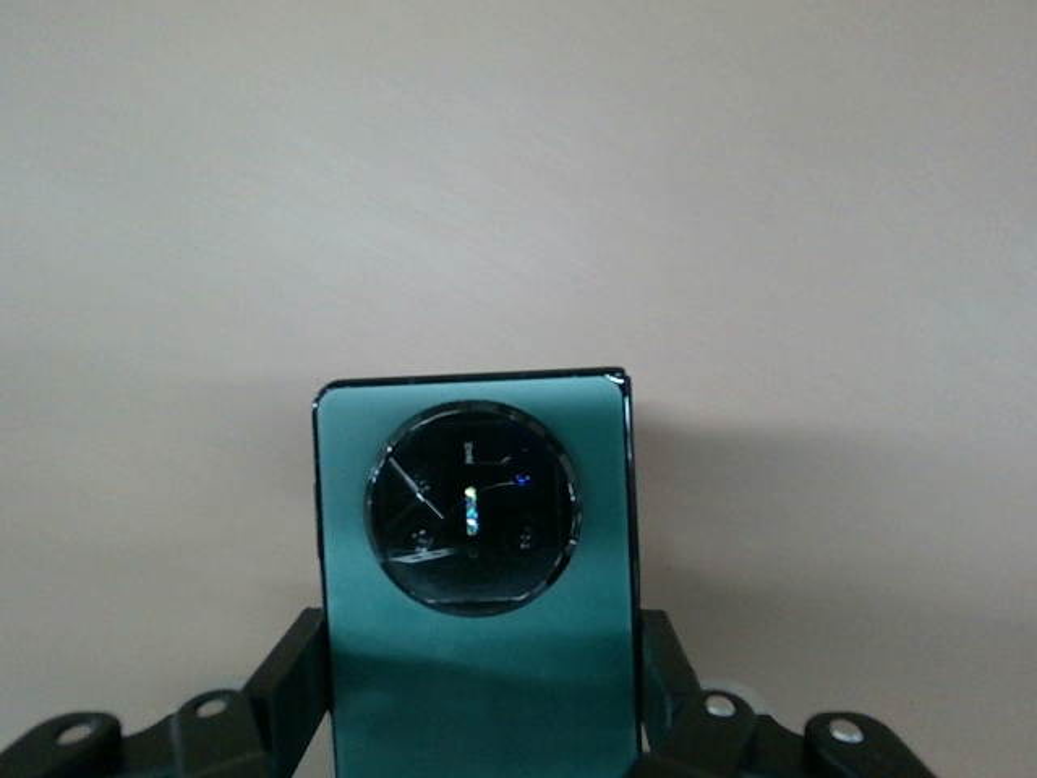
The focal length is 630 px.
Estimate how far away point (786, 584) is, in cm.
21.9
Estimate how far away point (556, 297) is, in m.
0.210
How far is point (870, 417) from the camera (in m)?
0.213
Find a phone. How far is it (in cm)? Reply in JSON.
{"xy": [477, 525], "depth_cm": 12.4}
